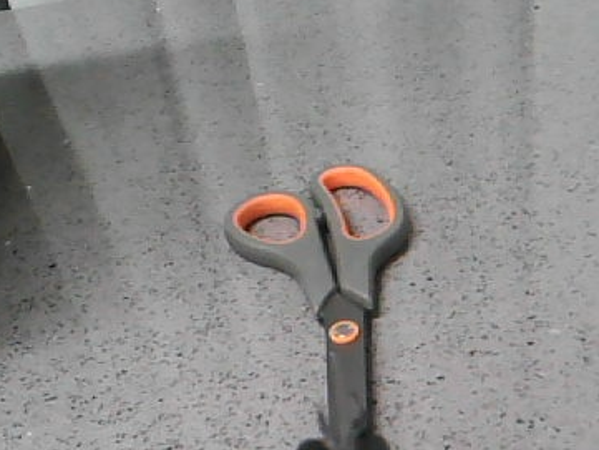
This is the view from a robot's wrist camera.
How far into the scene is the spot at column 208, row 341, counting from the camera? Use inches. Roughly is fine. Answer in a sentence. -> Along the camera's viewing axis, the spot at column 208, row 341 is 12 inches out.
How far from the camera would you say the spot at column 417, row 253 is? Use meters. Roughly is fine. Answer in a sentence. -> The camera is separated from the spot at column 417, row 253 by 0.33 meters.
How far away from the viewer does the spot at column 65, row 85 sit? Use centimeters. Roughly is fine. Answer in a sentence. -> The distance from the camera to the spot at column 65, row 85 is 56 centimeters.
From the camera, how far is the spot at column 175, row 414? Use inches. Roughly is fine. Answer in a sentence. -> From the viewpoint of this photo, the spot at column 175, row 414 is 11 inches away.
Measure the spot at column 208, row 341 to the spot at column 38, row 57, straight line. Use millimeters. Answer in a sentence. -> The distance of the spot at column 208, row 341 from the spot at column 38, row 57 is about 375 millimeters.
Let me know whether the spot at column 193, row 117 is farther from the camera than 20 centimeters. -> yes
